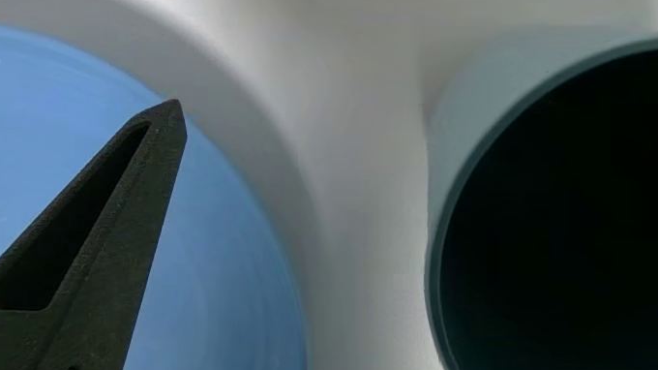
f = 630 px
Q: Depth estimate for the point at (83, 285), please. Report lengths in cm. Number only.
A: 7.9
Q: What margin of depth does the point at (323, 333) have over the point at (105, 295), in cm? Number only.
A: 13.1
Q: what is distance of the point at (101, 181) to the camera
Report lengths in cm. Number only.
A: 9.7
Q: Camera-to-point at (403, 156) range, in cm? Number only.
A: 19.8
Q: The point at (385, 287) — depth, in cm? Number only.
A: 21.0
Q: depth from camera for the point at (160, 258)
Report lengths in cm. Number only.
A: 21.2
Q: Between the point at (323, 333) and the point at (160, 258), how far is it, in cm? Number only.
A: 6.0
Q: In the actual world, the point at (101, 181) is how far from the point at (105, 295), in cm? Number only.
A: 1.9
